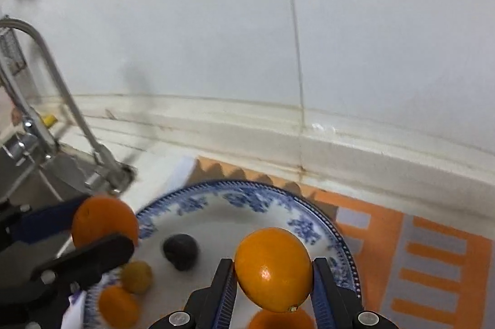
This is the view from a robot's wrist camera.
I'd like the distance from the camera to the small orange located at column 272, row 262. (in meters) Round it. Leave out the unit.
0.11

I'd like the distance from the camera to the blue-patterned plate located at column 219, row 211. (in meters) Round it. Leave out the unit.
0.24

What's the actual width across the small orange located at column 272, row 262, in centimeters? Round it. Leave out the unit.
3

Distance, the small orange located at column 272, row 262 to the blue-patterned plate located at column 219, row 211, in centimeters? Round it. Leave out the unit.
15

